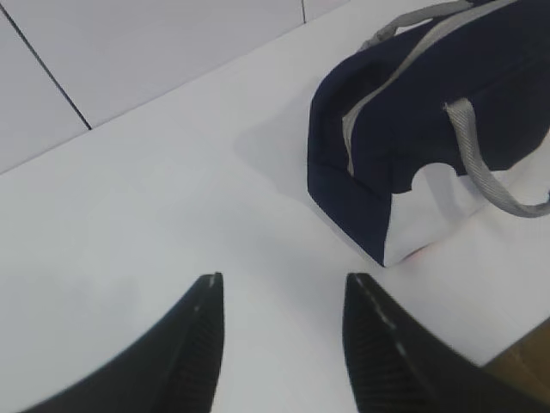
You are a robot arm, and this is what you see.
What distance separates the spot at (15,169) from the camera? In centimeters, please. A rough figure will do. 67 centimeters.
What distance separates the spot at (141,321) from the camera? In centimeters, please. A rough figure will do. 48 centimeters.
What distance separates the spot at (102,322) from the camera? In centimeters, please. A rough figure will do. 49 centimeters.
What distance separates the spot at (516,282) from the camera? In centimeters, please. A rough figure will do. 43 centimeters.
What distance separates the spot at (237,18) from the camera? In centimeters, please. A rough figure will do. 70 centimeters.
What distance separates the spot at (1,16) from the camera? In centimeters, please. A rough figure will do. 54 centimeters.
